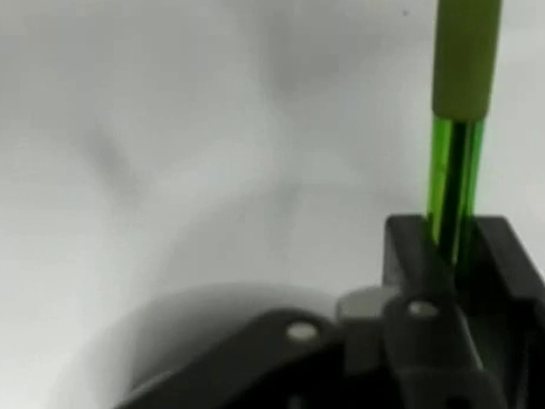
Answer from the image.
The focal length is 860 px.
is the camera less than 700mm away from point (72, 120)
Format: JSON
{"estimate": true}
is the camera less than 60mm away from the pen at (469, 12)
Format: JSON
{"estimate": false}
is the camera less than 600mm away from point (297, 148)
Format: JSON
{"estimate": true}
is the camera less than 80mm away from point (379, 304)
Format: JSON
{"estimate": false}
is the camera less than 200mm away from point (230, 217)
Format: JSON
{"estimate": false}
